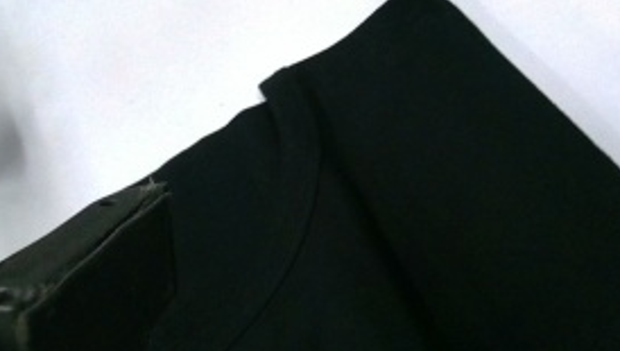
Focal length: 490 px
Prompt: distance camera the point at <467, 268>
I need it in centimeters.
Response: Approx. 18.4 centimeters.

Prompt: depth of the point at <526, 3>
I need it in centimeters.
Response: Approx. 23.4 centimeters.

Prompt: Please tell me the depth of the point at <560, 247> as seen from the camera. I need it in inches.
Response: Approx. 7.0 inches.

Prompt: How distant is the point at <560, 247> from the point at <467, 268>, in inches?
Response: Approx. 1.4 inches.

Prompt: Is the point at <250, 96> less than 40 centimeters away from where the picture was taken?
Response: Yes.

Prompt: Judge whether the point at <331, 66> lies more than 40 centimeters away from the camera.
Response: No.

